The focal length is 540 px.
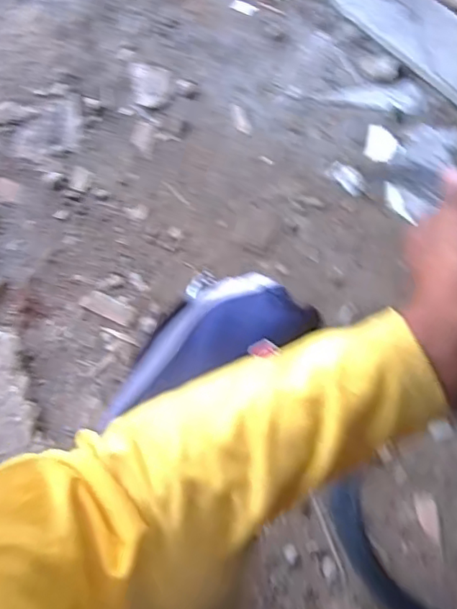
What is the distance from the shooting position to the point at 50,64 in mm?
1027

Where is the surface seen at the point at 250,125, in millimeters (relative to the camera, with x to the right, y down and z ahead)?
(42, -345, 990)

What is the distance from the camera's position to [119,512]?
34.3cm

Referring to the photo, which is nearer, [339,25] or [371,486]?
[371,486]

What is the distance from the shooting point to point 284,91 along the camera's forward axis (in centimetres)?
100.9

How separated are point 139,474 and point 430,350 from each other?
18.2 cm

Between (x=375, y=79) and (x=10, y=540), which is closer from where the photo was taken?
(x=10, y=540)

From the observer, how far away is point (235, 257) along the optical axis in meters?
0.935

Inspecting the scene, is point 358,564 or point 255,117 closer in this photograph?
point 358,564

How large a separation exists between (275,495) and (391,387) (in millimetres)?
89

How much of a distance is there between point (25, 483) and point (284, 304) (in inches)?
8.47

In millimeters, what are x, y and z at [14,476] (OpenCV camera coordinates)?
(-119, 90, 321)

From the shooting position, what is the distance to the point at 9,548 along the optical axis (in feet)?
0.923

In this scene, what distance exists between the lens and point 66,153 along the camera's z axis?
97.2 centimetres

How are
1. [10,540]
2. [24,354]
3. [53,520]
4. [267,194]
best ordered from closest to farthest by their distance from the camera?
[10,540], [53,520], [24,354], [267,194]

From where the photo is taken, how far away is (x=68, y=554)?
0.306 meters

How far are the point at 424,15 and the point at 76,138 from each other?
75.9 centimetres

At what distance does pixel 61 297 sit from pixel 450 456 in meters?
0.646

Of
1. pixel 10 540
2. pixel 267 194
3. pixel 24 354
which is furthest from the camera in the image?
pixel 267 194

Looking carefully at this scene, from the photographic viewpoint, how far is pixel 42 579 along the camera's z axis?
28.6 cm

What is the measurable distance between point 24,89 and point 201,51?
373mm

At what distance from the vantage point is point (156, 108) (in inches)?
38.96

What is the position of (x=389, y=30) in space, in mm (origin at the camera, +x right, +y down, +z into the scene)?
(334, -562, 1034)
